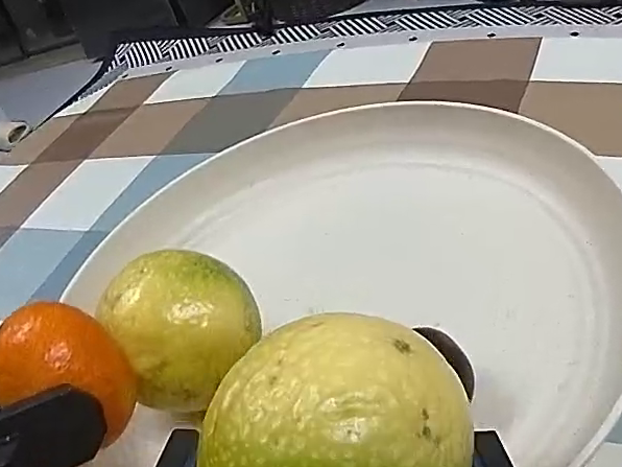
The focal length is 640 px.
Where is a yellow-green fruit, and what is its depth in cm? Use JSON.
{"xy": [178, 312], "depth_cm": 16.2}
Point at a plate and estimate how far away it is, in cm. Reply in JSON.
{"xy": [474, 224], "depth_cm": 22.0}
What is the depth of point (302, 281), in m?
0.23
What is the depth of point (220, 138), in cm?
33.9
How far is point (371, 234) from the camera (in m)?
0.23
